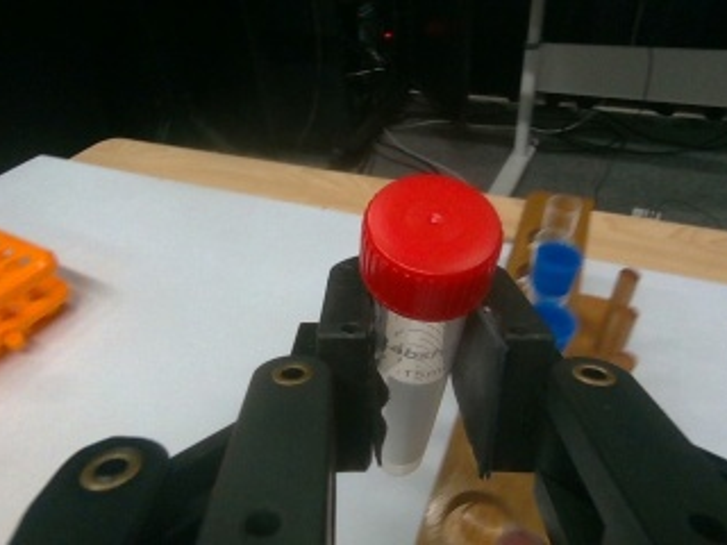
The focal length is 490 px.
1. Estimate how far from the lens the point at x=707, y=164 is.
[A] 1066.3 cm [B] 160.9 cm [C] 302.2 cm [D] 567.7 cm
[B]
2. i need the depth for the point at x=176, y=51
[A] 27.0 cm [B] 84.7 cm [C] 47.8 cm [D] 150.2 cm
[D]
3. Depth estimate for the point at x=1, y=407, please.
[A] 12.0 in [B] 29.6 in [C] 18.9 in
[A]
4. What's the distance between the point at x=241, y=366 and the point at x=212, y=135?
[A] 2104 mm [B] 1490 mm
[B]
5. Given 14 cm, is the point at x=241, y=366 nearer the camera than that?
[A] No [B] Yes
[A]
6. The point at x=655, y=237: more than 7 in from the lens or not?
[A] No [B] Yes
[B]
